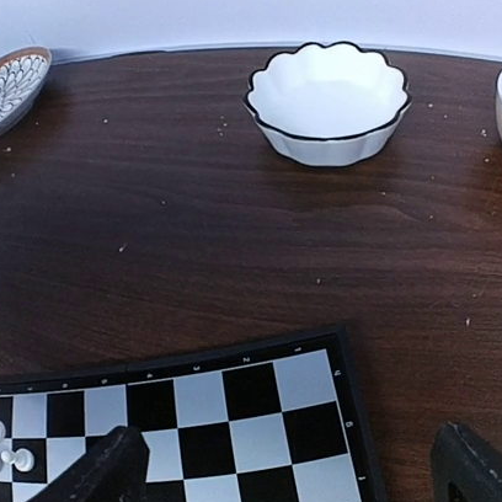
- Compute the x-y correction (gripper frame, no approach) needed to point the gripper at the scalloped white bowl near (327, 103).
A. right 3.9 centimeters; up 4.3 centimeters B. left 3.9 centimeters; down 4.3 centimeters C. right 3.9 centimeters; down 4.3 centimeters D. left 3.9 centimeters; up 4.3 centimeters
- A.
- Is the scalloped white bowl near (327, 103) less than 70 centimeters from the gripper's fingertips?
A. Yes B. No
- A.
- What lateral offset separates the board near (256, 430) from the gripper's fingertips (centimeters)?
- left 1.7 centimeters
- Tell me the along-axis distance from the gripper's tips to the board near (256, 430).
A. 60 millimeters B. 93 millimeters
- B.
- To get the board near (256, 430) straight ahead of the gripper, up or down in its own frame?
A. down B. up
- A.
